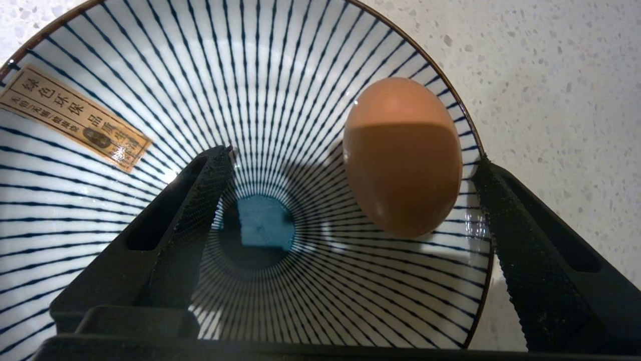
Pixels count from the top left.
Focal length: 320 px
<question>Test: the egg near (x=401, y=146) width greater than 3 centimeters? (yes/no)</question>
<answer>Yes</answer>
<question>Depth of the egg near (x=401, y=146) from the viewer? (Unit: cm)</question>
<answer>10.8 centimeters</answer>
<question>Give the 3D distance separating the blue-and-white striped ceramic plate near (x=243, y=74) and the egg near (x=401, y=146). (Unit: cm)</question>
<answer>6.6 centimeters</answer>
